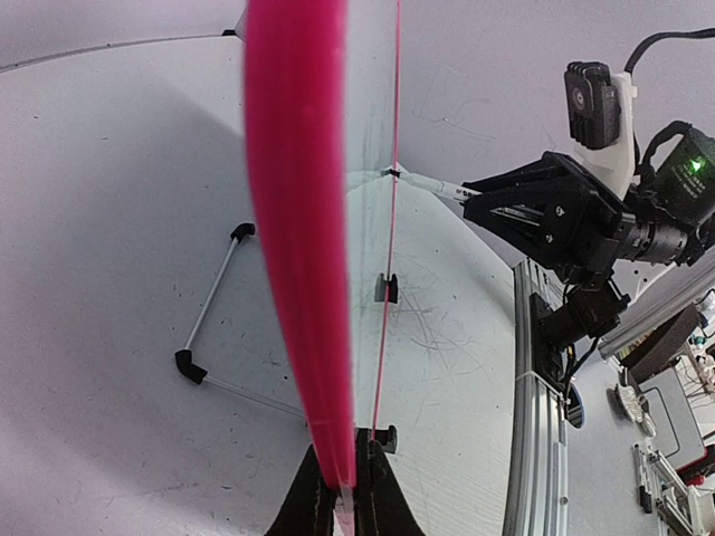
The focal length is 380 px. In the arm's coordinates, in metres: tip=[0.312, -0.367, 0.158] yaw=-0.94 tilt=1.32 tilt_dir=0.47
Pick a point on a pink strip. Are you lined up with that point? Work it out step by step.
Pink strip: pixel (316, 334)
Going straight down, the gripper lands at: (207, 509)
Offset right in the image: about -0.040 m (measured parallel to the ground, though from here the point appears right of the landing spot)
Offset up in the image: about -0.009 m (measured parallel to the ground, though from here the point appears above the landing spot)
Image right, in the arm's axes = (cos(yaw), sin(yaw)) = (cos(-0.94), sin(-0.94)) = (0.590, -0.808)
Image up, in the arm's axes = (-sin(yaw), cos(yaw)) = (0.808, 0.590)
Move = offset right * image right + offset up * image up = -0.040 * (0.590, -0.808) + (-0.009) * (0.808, 0.590) = (-0.031, 0.027) m
Target = tip + move = (0.312, -0.367) + (-0.031, 0.027) = (0.281, -0.340) m
Distance to move = sqrt((-0.031)^2 + 0.027^2) = 0.041 m
Lined up (within 0.02 m)? 0.041 >= 0.02, so no
